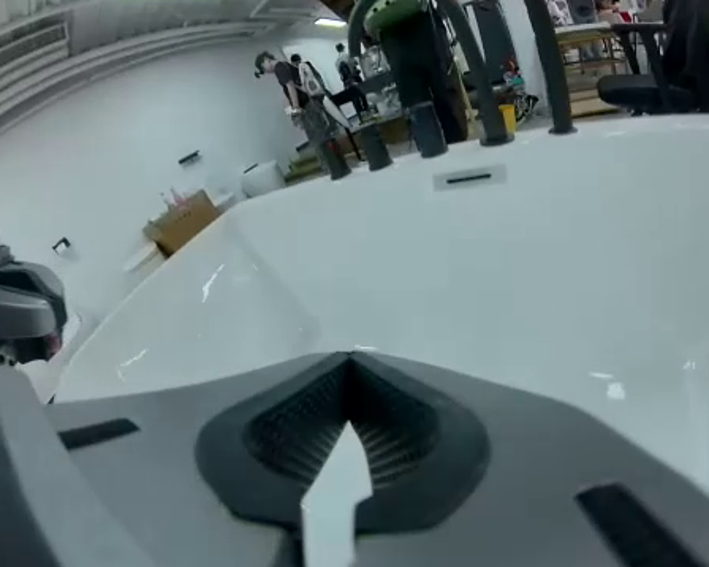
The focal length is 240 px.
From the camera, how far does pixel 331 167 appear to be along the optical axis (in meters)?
0.428

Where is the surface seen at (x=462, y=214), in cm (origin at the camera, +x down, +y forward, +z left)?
(-9.2, 31.1, -15.3)

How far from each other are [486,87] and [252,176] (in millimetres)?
3028

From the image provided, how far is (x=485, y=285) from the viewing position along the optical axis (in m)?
0.338

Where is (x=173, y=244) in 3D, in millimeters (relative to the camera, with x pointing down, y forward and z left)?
(-271, 1699, 1517)

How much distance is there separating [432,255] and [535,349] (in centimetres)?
23.5

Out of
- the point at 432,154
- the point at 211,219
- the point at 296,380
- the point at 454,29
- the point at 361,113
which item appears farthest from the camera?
the point at 361,113

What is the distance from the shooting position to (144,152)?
71.17 inches

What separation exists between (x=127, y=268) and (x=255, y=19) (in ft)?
11.341

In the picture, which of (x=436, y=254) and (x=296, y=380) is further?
(x=436, y=254)

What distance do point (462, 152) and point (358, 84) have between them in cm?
235.9

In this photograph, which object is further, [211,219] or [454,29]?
[211,219]

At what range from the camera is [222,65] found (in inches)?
82.84

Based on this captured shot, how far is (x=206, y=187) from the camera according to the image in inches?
95.99

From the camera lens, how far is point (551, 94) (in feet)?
0.661

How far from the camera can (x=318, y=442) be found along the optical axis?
0.093m

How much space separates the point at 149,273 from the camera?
5.184 ft

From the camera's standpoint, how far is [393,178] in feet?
1.201

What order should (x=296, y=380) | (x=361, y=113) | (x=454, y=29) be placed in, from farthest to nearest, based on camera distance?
(x=361, y=113), (x=454, y=29), (x=296, y=380)

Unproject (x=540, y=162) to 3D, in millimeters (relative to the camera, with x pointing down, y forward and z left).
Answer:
(-146, 241, -245)

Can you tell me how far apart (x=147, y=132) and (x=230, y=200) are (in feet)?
4.220

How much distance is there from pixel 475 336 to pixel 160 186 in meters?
3.058

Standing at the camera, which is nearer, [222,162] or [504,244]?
[504,244]
